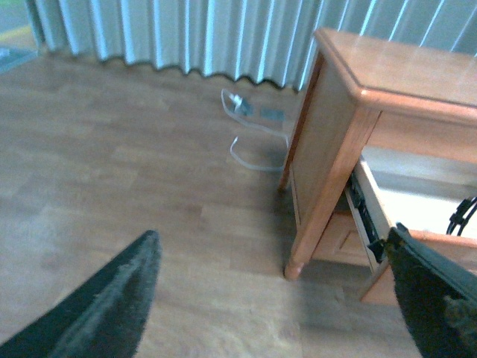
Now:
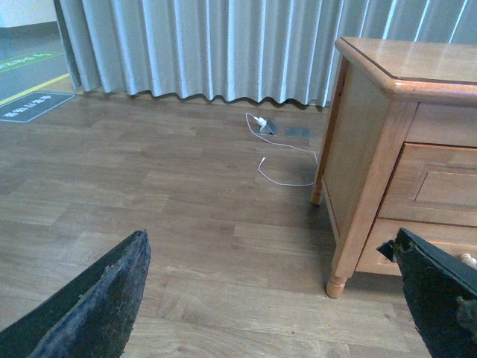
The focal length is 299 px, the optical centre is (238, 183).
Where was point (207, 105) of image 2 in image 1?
[182, 78]
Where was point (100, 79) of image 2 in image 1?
[67, 38]
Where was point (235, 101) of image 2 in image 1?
[212, 76]
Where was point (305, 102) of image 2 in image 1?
[282, 83]
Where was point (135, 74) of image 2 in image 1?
[106, 37]
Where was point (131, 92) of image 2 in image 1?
[101, 55]
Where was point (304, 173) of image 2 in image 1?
[274, 157]
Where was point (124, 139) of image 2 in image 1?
[92, 108]
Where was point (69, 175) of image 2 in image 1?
[31, 144]
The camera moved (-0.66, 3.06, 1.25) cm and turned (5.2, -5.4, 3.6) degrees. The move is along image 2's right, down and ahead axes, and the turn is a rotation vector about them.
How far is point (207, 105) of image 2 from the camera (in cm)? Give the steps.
Match in image 1: (182, 78)
Lens distortion: small
Without the rotation = (182, 78) rotated by (-5.2, 5.4, -3.6) degrees = (206, 111)
Shift in y = 111 − 105 = 6 px, too small to triangulate
Depth by eye ≈ 173.5 cm
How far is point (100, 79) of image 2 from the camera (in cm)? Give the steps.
Match in image 1: (67, 38)
Lens distortion: small
Without the rotation = (67, 38) rotated by (-5.2, 5.4, -3.6) degrees = (101, 85)
Shift in y = 85 − 79 = 6 px, too small to triangulate
Depth by eye ≈ 172.0 cm
